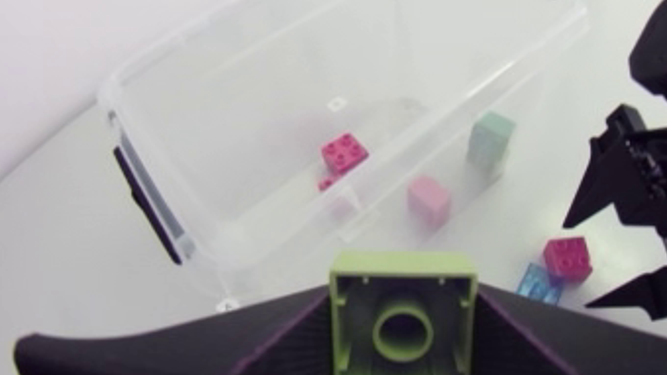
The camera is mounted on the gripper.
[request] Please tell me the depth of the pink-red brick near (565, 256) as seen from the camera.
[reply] About 30.4 cm
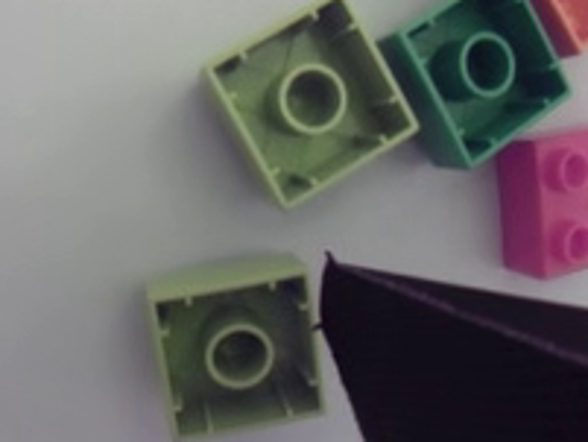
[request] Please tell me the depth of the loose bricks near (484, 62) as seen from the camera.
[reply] About 13.7 cm
